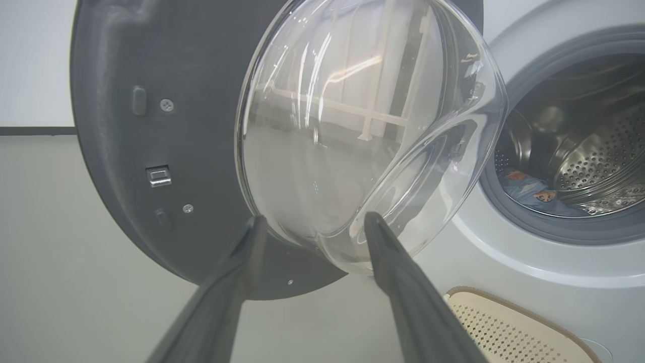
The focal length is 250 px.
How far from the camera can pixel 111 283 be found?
22.59 inches

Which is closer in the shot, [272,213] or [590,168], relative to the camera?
[272,213]

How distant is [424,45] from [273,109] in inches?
5.46

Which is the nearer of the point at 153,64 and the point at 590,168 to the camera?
the point at 153,64

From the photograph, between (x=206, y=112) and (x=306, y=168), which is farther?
(x=306, y=168)

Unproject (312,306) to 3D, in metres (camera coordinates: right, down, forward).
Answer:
(-0.028, 0.274, 0.605)

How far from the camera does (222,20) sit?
0.137 m

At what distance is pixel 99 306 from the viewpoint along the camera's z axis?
524 millimetres

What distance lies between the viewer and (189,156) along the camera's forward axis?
15.8cm

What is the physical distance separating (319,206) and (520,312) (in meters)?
0.553

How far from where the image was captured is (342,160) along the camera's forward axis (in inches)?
7.68

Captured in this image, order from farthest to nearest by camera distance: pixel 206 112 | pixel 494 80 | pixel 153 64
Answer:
pixel 494 80 > pixel 206 112 > pixel 153 64

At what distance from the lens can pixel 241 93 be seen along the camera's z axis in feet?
0.523

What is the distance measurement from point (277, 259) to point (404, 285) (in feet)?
0.728

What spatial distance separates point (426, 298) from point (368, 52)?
174 mm

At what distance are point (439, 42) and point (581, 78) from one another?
0.645 m

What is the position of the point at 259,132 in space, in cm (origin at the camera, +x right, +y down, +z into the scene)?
(-4.6, -4.4, 17.5)

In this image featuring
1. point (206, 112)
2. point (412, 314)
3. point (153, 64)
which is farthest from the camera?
point (206, 112)

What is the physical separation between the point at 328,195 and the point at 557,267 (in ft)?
1.699

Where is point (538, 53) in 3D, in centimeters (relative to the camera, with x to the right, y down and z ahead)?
(31.9, -21.0, 35.0)

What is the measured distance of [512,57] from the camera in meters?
0.368

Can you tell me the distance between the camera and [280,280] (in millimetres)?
298

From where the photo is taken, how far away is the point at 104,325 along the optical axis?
0.493 m
